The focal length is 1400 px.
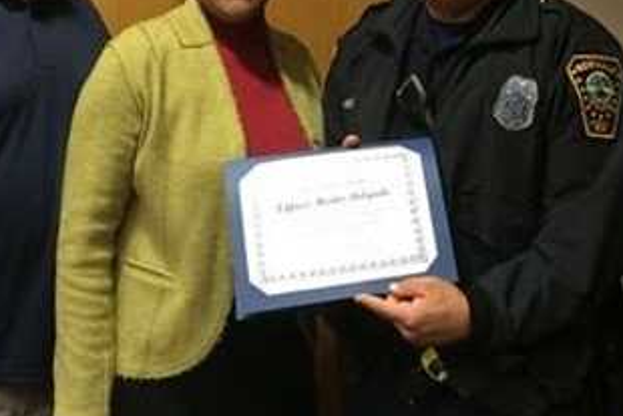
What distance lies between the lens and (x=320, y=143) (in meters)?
2.06

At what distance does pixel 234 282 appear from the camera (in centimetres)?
191

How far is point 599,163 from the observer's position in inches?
72.9

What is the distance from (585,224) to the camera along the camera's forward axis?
1812mm

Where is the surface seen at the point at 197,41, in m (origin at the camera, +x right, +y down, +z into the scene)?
(-0.16, -0.24, 1.98)

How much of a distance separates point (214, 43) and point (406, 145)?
1.10 feet

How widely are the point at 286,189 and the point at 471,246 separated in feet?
0.86

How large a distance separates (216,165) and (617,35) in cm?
135

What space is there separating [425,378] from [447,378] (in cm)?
4

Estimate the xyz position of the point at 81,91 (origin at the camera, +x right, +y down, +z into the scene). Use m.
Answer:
(-0.33, -0.16, 1.97)

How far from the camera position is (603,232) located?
1.81 meters

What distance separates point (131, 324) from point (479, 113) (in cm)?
57

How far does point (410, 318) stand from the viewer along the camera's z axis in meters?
1.80

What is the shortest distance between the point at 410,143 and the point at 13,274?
606mm

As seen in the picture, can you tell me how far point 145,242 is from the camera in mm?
1973

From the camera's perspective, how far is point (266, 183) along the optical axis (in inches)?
72.8

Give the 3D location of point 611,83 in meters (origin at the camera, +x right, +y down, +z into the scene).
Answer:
(0.39, -0.16, 1.87)

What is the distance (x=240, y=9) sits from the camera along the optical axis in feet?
6.48
